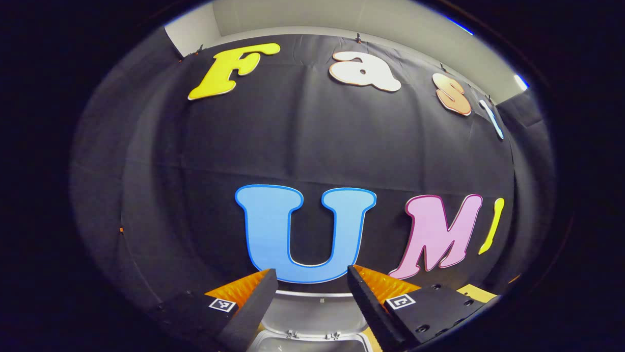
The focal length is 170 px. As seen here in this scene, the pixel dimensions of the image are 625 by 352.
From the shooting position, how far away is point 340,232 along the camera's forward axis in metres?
0.380

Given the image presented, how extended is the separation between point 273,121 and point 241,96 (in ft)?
0.532

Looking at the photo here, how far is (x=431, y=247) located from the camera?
1.177ft

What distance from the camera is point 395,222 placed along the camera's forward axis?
377mm

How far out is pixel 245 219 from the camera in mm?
381

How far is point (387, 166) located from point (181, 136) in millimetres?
643

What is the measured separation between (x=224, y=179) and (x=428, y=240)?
2.041 ft

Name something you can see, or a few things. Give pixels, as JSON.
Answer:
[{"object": "lid", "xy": [314, 313]}]

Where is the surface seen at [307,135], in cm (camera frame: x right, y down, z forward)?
(-1.3, -11.5, 40.0)

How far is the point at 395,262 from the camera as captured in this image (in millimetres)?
370

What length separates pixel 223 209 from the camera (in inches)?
15.35

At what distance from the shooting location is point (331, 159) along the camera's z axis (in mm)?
395

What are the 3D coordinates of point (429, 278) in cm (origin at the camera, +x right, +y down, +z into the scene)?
(42.3, 40.9, 35.4)

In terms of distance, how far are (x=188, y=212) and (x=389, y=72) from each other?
83.7 centimetres

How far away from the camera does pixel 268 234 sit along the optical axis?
0.379 m
